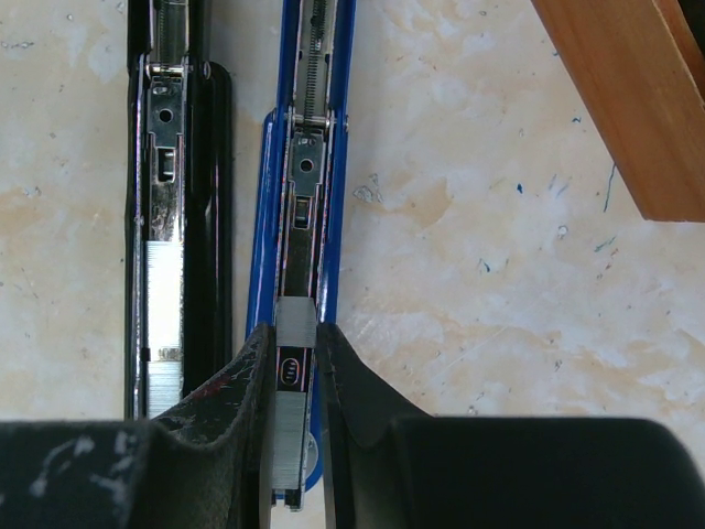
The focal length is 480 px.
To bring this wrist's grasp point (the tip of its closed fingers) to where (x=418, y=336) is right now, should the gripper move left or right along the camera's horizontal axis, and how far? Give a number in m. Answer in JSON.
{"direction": "right", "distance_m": 0.042}

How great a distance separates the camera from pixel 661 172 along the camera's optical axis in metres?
0.183

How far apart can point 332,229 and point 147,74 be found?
0.254ft

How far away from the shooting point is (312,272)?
6.32 inches

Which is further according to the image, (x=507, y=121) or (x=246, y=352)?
(x=507, y=121)

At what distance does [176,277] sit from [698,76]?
6.75 inches

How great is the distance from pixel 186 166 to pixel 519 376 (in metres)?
0.157

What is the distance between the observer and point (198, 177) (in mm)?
155

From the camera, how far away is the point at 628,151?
192mm

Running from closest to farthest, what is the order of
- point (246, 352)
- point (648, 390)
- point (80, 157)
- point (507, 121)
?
point (246, 352) < point (80, 157) < point (507, 121) < point (648, 390)

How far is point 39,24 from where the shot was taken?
165 mm

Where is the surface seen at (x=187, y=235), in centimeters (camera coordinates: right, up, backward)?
(-5.4, 1.0, -15.2)

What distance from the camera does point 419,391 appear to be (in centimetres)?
20.1

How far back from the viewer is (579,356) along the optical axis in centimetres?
21.0

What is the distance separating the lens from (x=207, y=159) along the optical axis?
0.158m

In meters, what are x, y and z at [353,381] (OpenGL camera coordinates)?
(0.000, -0.023, -0.095)

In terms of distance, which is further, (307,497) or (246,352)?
(307,497)

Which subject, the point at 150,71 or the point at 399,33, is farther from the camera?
the point at 399,33

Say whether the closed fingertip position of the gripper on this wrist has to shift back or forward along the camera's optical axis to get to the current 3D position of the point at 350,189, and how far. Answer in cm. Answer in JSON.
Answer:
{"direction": "forward", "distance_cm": 4.0}

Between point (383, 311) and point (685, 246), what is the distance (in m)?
0.132

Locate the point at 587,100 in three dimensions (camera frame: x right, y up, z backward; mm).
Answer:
(93, 65, -196)

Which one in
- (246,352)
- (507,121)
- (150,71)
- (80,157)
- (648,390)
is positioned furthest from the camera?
(648,390)

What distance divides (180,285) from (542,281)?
14.5 centimetres

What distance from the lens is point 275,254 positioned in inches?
6.53

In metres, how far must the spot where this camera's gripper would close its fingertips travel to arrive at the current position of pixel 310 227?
0.036

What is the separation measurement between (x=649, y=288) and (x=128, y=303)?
209 millimetres

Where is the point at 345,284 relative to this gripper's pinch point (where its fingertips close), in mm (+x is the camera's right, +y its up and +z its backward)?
(12, 13, -44)
